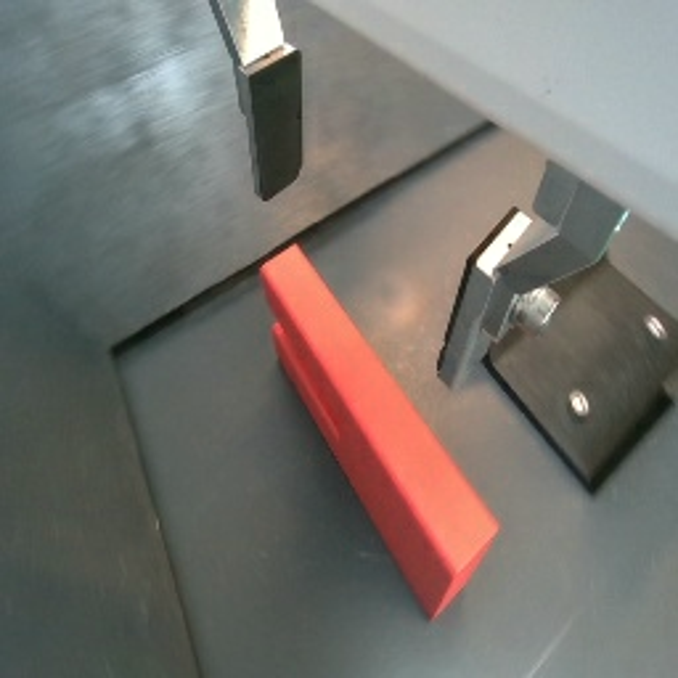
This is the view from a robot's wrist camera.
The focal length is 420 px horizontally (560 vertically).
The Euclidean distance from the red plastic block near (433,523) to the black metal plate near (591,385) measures 153 mm.
